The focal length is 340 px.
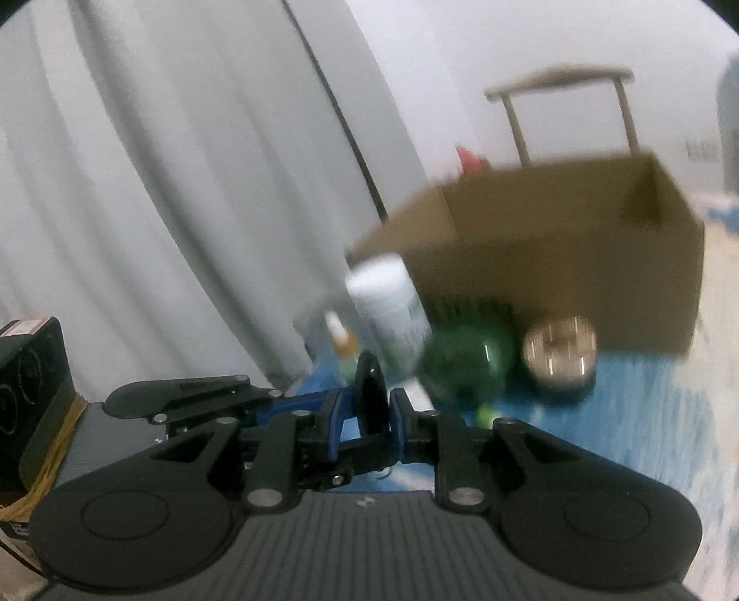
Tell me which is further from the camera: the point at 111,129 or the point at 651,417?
the point at 111,129

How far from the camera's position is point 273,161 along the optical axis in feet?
4.000

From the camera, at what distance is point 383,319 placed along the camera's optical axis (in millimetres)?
282

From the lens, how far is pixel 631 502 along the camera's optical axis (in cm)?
4.5

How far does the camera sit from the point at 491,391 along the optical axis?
23.9 centimetres

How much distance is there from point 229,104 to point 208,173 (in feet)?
1.080

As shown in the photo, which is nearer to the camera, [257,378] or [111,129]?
[111,129]

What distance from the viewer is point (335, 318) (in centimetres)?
27.8

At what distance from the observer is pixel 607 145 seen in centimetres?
122.8

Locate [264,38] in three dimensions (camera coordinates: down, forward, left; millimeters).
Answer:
(-1169, 1072, 429)

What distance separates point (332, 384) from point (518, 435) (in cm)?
31.4

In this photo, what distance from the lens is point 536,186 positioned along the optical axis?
0.389 m

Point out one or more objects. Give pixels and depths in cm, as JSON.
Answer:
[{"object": "small orange bottle", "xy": [344, 340], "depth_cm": 28.0}, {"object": "white bottle", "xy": [387, 305], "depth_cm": 27.6}, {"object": "round metal tin", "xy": [561, 356], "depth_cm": 21.4}]

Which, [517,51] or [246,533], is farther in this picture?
[517,51]

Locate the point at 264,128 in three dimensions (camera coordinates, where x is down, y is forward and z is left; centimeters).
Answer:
(-72.5, 117.3, 39.3)

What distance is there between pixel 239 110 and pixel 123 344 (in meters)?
0.932

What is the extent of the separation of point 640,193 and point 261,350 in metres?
1.228

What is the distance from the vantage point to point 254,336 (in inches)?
48.54
